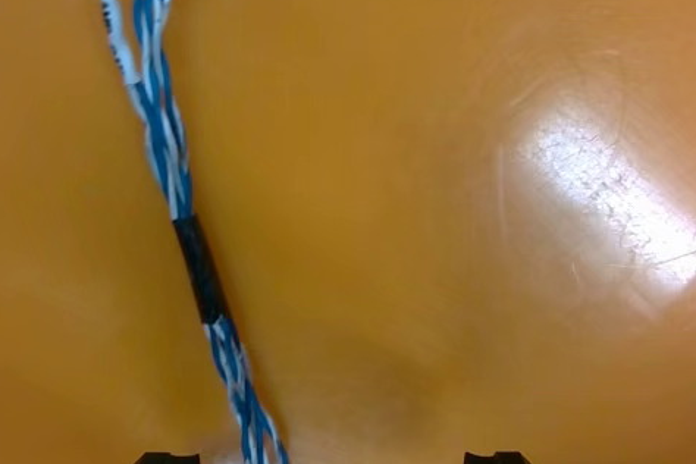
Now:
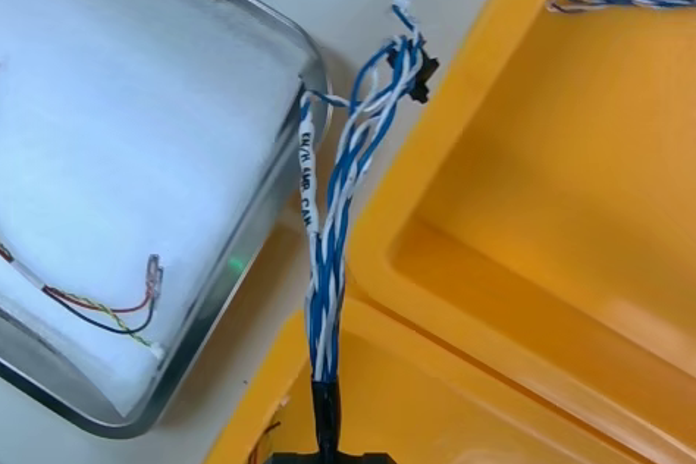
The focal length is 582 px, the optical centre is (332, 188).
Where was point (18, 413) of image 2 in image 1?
out of view
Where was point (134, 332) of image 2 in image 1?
out of view
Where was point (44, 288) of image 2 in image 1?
out of view
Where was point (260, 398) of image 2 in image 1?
out of view
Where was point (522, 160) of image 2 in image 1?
out of view
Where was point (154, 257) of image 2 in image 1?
out of view
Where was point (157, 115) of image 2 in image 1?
out of view
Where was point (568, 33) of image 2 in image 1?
out of view
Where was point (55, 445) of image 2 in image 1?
out of view
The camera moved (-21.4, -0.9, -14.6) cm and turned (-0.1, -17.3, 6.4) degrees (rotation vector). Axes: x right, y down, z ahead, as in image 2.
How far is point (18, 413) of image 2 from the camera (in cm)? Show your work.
In image 1: out of view, so can't triangulate
Depth ≈ 37.8 cm
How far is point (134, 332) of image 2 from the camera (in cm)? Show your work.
In image 1: out of view, so can't triangulate
Depth ≈ 32.5 cm
